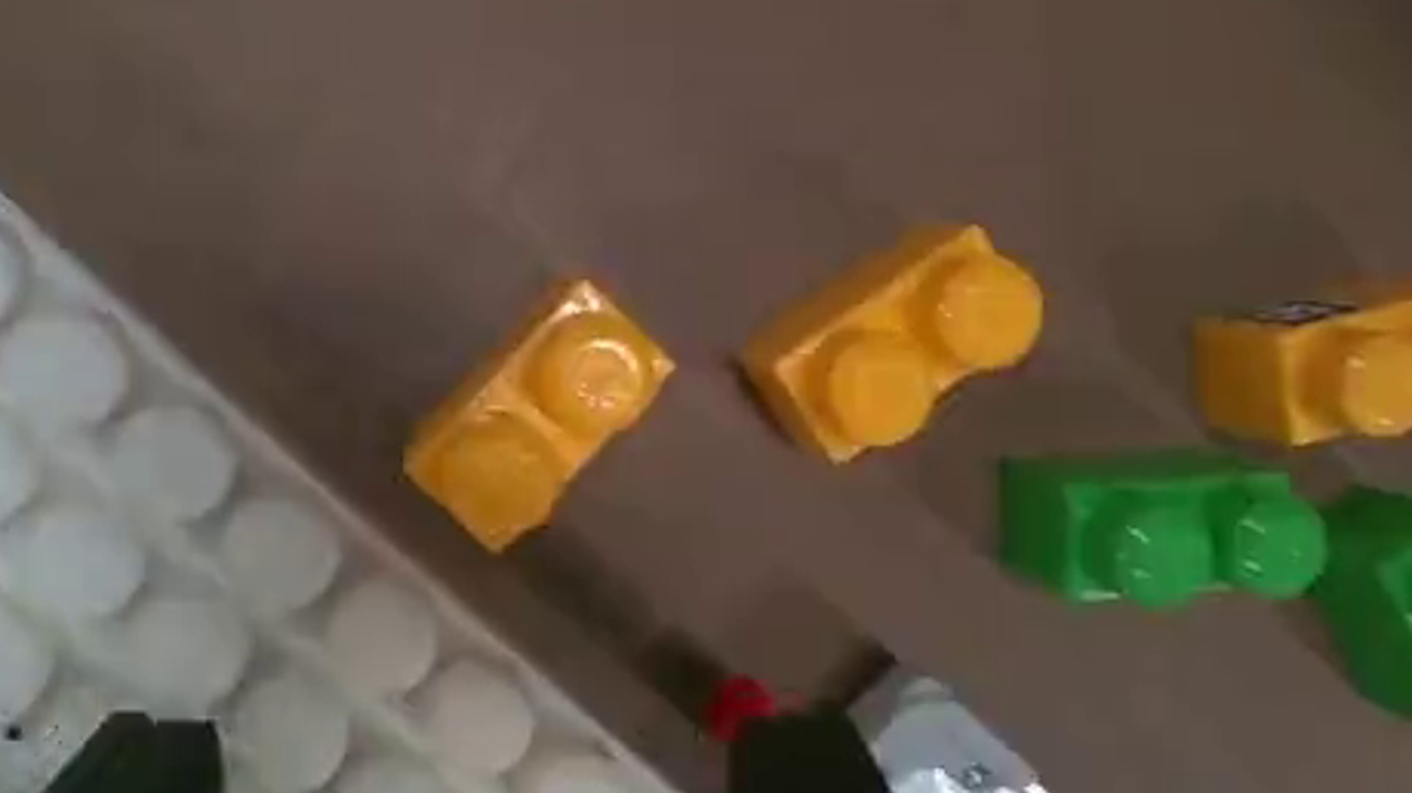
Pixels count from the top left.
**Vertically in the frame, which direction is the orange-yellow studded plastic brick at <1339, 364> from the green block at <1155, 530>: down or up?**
up

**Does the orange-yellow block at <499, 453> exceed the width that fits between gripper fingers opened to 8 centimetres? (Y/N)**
N

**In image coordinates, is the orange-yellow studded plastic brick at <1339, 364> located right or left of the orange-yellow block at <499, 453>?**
right

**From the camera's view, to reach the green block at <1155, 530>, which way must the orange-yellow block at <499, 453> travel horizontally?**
right

